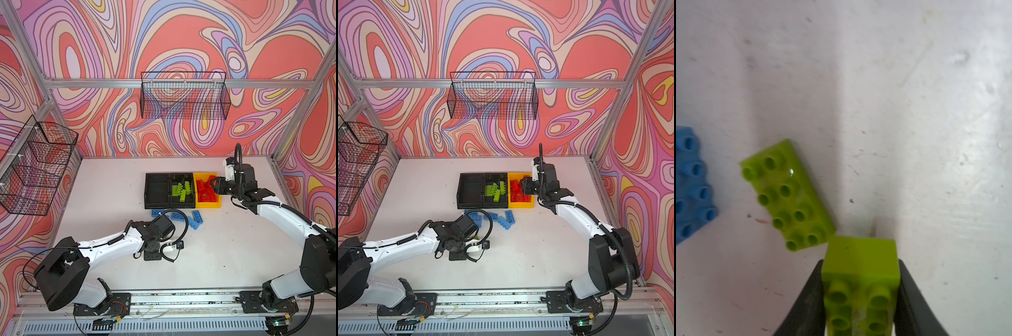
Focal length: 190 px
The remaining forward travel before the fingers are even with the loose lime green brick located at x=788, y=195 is 3 cm.
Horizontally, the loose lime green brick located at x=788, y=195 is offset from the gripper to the left.
